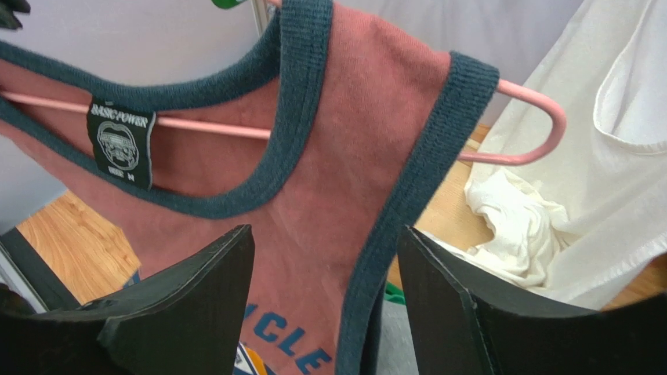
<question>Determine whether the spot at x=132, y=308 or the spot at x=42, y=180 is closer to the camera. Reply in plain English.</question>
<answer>That would be the spot at x=132, y=308.</answer>
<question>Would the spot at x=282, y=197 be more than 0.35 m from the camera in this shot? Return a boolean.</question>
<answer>False</answer>
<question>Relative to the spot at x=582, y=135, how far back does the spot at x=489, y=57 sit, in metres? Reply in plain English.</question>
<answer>0.202 m farther.</answer>
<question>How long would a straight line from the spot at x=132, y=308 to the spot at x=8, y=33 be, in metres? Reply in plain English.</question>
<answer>approx 0.733 m</answer>
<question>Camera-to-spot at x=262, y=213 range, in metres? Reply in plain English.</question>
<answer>Close to 0.197 m.</answer>
